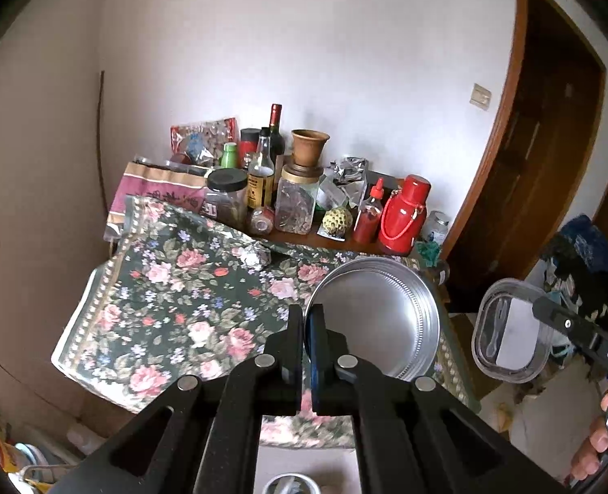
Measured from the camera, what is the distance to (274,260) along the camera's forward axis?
0.526m

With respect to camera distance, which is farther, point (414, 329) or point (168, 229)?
point (168, 229)

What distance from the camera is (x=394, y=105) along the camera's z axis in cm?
67.6

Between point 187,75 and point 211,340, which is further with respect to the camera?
point 187,75

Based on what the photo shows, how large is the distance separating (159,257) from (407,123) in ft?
2.692

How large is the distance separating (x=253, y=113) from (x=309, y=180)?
1.227ft

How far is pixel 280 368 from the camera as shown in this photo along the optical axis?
8.0 cm

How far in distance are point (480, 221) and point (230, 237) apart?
1808mm

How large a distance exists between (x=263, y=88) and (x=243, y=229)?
461 millimetres

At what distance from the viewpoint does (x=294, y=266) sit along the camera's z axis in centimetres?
52.0

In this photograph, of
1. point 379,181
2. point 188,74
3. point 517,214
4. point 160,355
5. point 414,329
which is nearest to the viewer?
point 414,329

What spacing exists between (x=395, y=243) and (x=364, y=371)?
53.5cm

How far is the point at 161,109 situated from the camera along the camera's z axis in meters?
0.670

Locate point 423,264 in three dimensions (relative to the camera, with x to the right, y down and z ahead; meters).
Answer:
(0.305, 0.045, 0.582)

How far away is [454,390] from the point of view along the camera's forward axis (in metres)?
0.319

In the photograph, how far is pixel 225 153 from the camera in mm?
651

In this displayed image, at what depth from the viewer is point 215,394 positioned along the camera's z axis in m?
0.066

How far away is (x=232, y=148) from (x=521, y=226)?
1712 mm

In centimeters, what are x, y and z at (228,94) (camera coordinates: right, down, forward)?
(-24.3, -48.9, 66.3)

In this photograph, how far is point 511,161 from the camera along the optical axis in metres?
1.176

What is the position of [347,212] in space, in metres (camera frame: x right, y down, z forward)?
(0.108, -0.088, 0.616)

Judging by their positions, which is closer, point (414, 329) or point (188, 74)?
point (414, 329)

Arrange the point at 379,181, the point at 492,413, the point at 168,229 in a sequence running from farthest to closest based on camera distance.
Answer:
the point at 492,413, the point at 379,181, the point at 168,229
